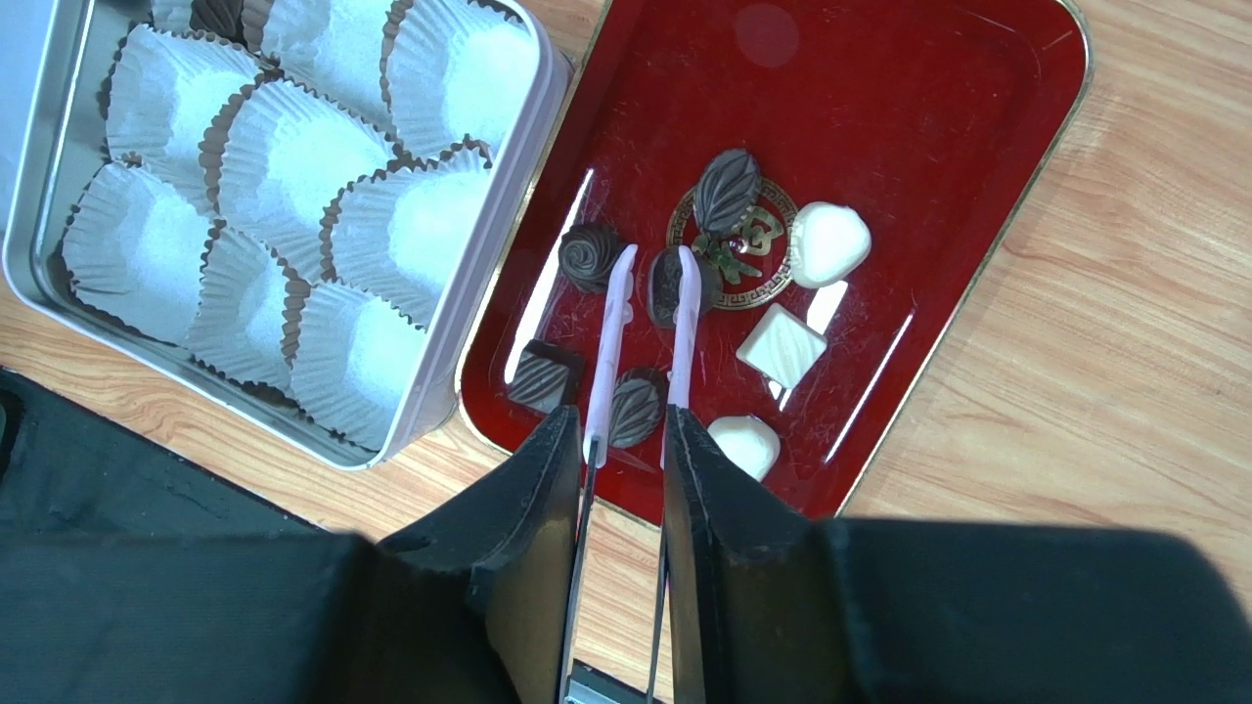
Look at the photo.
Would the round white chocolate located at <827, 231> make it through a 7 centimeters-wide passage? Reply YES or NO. YES
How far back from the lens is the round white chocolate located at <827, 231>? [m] Approx. 0.239 meters
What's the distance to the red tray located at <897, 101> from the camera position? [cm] Approx. 23.9 centimeters
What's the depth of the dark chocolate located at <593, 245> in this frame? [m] Approx. 0.250 meters
